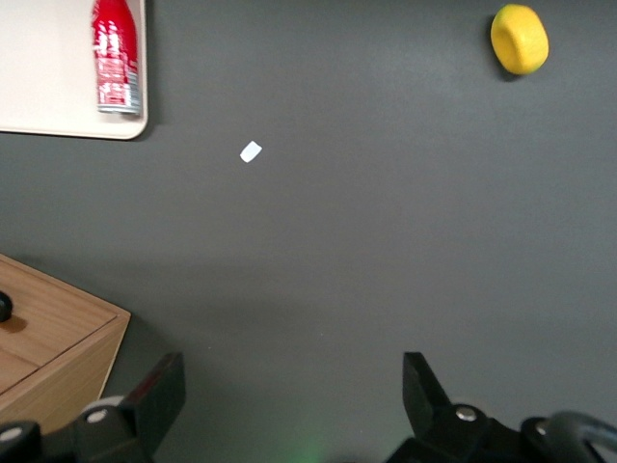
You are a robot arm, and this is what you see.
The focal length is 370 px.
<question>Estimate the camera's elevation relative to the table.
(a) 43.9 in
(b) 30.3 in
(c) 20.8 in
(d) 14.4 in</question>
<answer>(c) 20.8 in</answer>
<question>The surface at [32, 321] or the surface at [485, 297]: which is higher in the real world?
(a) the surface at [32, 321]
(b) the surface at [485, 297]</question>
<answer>(a) the surface at [32, 321]</answer>
